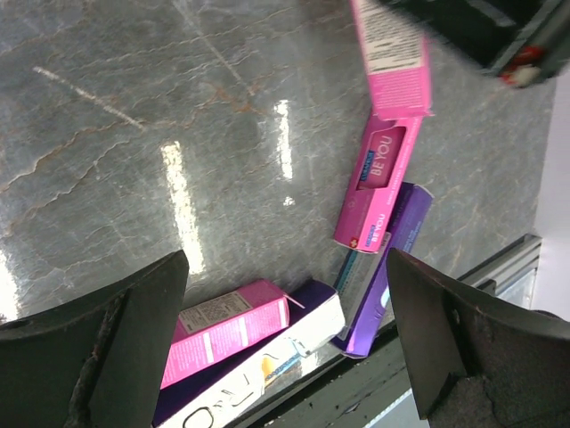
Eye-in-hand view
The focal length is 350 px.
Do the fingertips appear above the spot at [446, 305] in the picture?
Yes.
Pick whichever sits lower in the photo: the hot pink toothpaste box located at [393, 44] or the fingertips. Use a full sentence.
The fingertips are lower in the photo.
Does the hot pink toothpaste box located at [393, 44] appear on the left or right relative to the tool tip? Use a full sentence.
For alignment with the hot pink toothpaste box located at [393, 44], the direction of travel is right.
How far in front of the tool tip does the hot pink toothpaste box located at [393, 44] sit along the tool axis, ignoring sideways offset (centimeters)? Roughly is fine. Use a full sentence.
In the gripper's forward direction, the gap from the tips to the hot pink toothpaste box located at [393, 44] measures 14cm.
